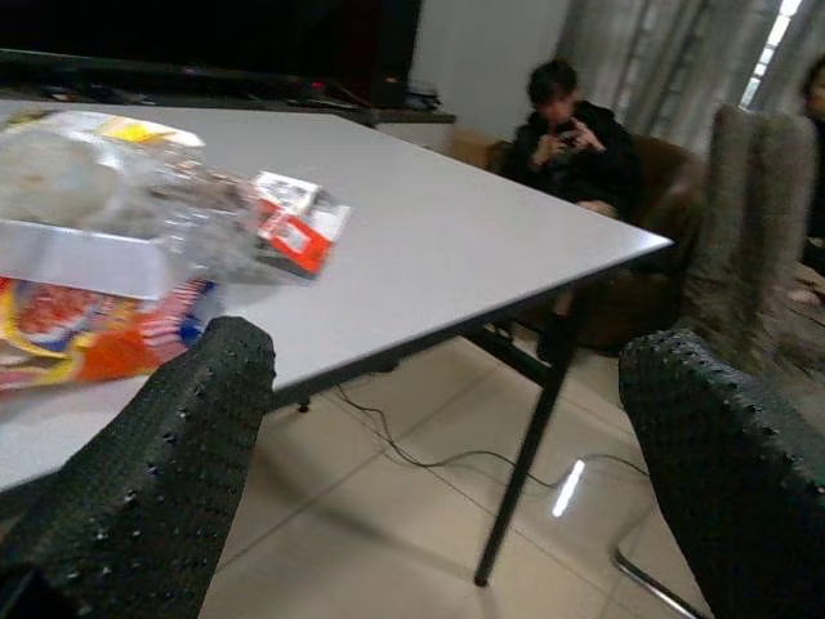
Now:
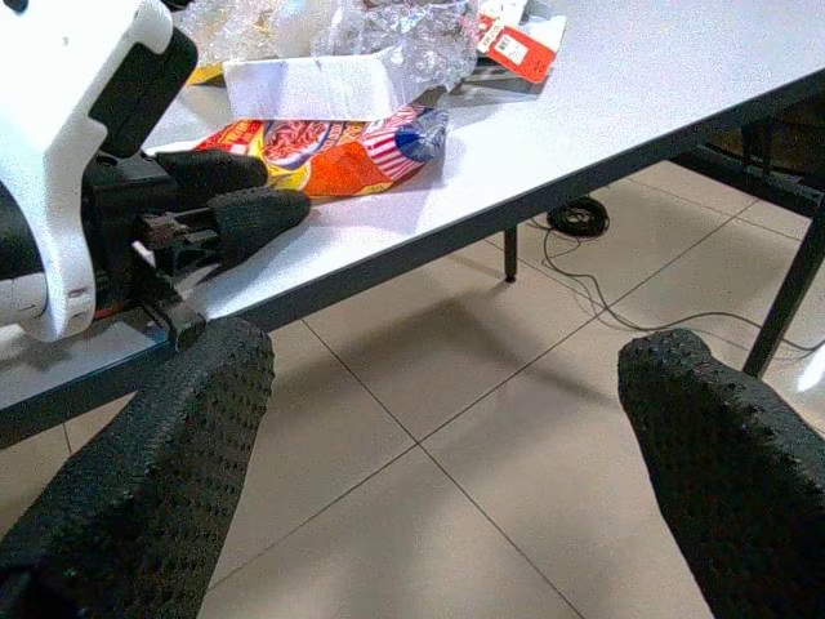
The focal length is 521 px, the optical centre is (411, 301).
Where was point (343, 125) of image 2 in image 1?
[114, 300]
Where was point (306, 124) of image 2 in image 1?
[70, 293]
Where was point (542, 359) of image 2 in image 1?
[327, 494]
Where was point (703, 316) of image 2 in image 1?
[472, 454]
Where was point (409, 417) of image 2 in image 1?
hidden
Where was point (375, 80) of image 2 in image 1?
[151, 264]
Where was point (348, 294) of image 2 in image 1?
hidden
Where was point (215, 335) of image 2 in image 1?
on the gripper
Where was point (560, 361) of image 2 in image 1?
[345, 497]
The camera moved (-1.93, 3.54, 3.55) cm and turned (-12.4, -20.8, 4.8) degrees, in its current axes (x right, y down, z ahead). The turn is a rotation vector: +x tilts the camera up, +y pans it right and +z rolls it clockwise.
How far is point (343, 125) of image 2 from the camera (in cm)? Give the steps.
In image 1: (114, 300)
Lens distortion: small
Corrected for the turn = (114, 300) rotated by (12.4, 20.8, -4.8) degrees = (323, 207)
Disparity in y = 207 - 125 = 82 px
Pixels from centre = 207 - 301 = -94 px
Depth = (focal length * move down - pixels from centre * move ahead) / disparity = (521 * 3.54 - (-94) * 3.55) / 82 = (1844.34 - (-333.7)) / 82 = 2178.04 / 82 = 26.6 cm
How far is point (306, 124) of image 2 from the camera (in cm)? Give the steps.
In image 1: (70, 293)
Lens distortion: small
Corrected for the turn = (70, 293) rotated by (12.4, 20.8, -4.8) degrees = (289, 205)
Disparity in y = 205 - 124 = 81 px
Pixels from centre = 205 - 301 = -96 px
Depth = (focal length * move down - pixels from centre * move ahead) / disparity = (521 * 3.54 - (-96) * 3.55) / 81 = (1844.34 - (-340.8)) / 81 = 2185.14 / 81 = 27.0 cm
